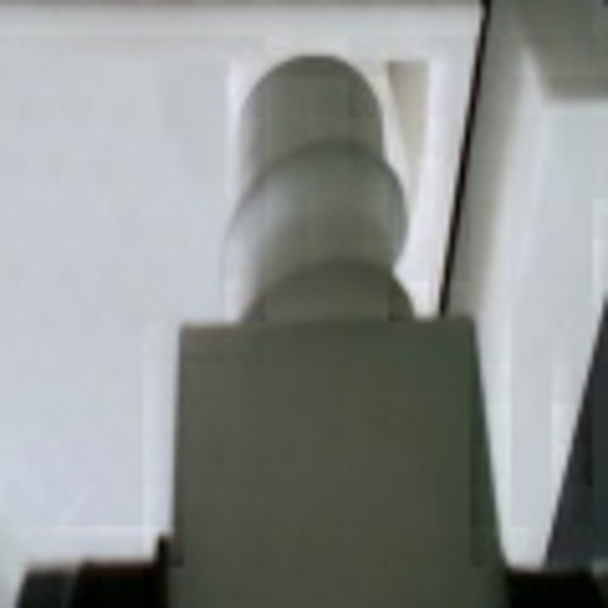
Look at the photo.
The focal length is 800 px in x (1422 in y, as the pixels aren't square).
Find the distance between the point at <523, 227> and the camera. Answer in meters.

approx. 0.158 meters

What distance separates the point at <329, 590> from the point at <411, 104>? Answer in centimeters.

approx. 9.2 centimeters

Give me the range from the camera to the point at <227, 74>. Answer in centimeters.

approx. 17.0 centimeters

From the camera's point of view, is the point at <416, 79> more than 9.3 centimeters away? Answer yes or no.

yes

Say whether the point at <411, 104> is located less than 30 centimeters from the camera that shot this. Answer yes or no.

yes

